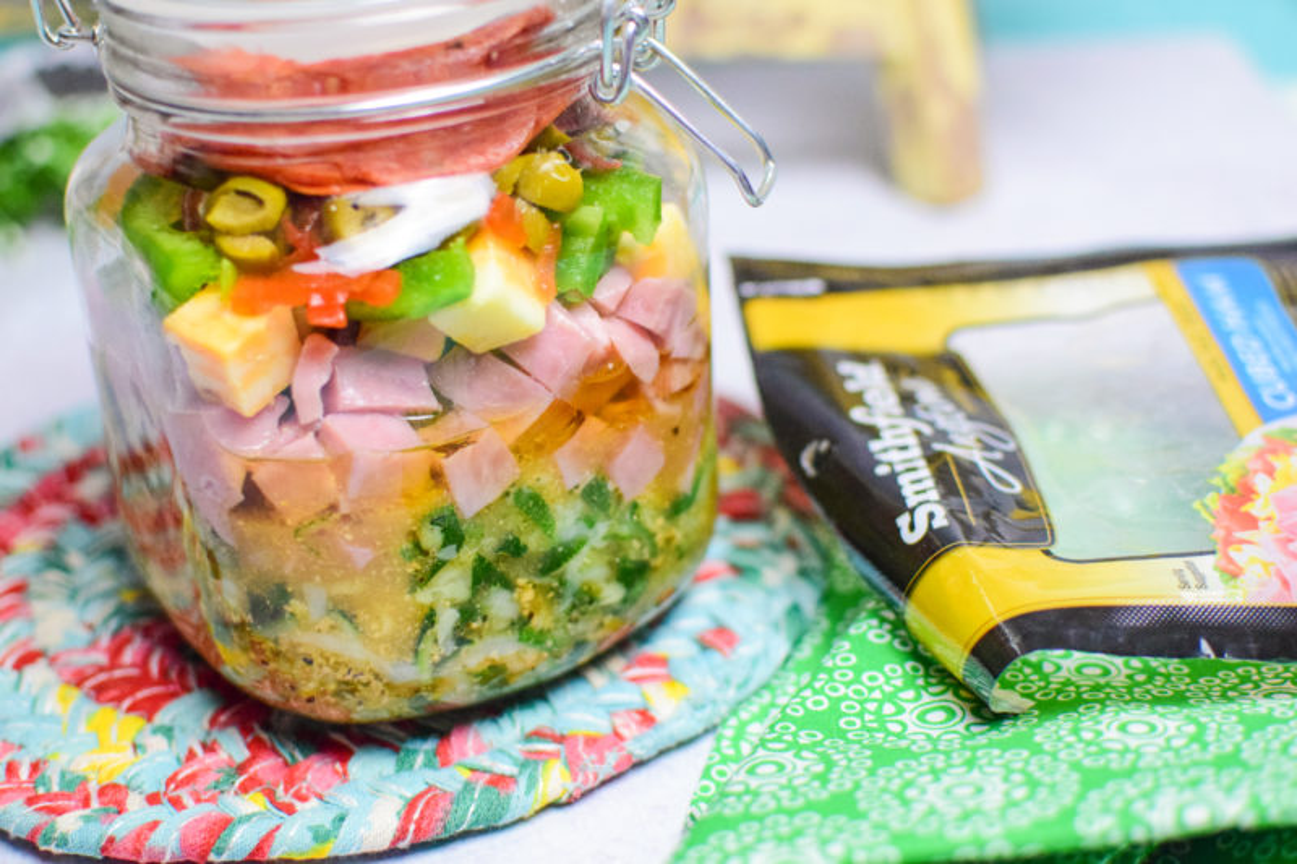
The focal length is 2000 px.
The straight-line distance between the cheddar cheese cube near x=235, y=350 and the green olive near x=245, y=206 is 0.026 m.
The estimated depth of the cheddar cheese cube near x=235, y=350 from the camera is 0.324 m.
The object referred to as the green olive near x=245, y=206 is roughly 0.014 m long.
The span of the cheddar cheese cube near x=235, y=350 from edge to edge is 0.019 m.
